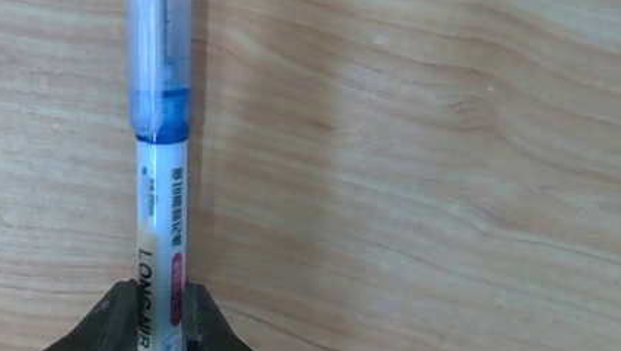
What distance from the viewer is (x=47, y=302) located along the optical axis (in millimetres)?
151

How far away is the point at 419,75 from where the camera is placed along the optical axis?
137mm

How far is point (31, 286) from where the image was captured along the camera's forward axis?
14.9cm

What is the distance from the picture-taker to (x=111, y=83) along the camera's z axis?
0.438 ft

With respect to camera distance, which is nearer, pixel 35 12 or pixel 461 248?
pixel 35 12

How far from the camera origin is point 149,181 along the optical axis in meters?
0.132

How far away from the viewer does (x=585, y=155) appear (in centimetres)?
14.4

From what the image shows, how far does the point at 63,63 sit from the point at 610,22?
110 millimetres

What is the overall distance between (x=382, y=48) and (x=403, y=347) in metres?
0.072

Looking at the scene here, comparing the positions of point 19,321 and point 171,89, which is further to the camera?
point 19,321

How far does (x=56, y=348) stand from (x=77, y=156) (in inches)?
2.26

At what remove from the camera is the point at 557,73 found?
13.8 centimetres

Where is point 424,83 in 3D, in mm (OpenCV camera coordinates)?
(22, -19, 137)

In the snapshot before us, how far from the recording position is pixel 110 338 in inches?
3.86

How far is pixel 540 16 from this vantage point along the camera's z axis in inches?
5.28

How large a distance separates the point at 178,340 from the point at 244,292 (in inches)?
0.78

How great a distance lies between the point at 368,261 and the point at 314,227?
0.049ft

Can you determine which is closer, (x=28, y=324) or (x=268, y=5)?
(x=268, y=5)

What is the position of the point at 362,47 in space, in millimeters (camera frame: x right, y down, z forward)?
(10, -26, 134)

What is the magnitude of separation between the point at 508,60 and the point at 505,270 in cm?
4.7

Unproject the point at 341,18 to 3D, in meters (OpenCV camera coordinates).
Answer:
(0.006, -0.032, 0.132)
